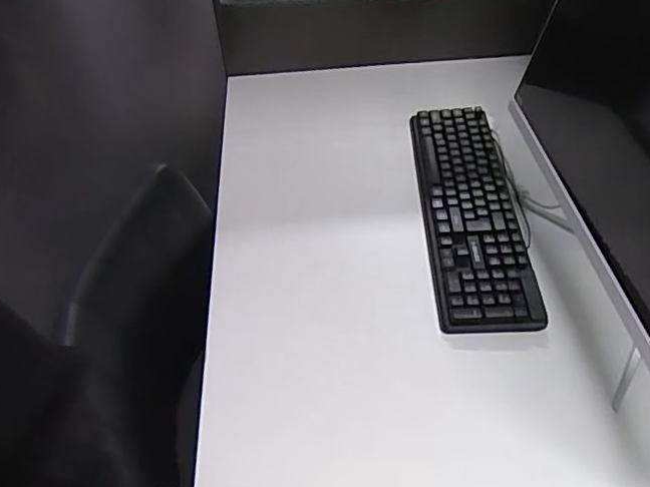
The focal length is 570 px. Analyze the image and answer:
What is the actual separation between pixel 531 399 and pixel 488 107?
480mm

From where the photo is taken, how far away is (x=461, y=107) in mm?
931

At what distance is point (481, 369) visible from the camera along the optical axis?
680mm

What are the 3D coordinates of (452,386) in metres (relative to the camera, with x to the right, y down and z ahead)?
(0.149, 0.164, 0.675)

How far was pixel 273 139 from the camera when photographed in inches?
43.61

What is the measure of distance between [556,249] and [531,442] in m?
0.269

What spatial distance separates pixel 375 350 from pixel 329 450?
0.420 feet

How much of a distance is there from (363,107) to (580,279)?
0.452m

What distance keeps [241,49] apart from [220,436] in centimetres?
71.0

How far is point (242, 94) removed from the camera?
3.639 ft

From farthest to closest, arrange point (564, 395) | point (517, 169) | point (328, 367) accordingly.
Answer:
1. point (517, 169)
2. point (328, 367)
3. point (564, 395)

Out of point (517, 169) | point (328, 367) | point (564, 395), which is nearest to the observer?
point (564, 395)

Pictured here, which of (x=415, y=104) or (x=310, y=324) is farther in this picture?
(x=415, y=104)

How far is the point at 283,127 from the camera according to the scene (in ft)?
3.554

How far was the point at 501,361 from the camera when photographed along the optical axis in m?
0.684

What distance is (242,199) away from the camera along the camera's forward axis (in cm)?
117.4

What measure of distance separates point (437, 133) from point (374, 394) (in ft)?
1.453

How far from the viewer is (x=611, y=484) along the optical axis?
0.594 meters

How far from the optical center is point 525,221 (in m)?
0.803

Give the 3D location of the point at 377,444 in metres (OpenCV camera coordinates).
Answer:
(0.060, 0.226, 0.663)

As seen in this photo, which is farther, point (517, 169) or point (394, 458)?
point (517, 169)

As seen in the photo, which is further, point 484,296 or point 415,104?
point 415,104

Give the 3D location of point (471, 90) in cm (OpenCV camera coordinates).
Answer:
(23.8, -24.8, 90.9)
